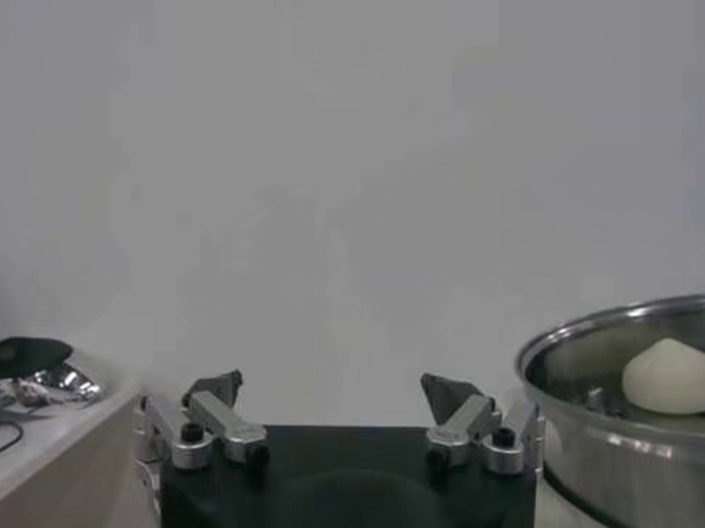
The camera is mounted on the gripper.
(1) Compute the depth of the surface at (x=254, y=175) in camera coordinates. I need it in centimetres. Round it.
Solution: ~68 centimetres
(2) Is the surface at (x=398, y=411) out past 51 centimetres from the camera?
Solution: yes
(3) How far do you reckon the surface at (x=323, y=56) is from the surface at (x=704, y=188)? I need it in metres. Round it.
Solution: ~0.54 metres
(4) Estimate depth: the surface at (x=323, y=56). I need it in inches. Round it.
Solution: ~26 inches
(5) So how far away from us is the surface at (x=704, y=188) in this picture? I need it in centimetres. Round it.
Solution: ~66 centimetres
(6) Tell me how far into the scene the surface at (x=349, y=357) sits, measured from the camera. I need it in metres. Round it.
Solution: ~0.70 metres
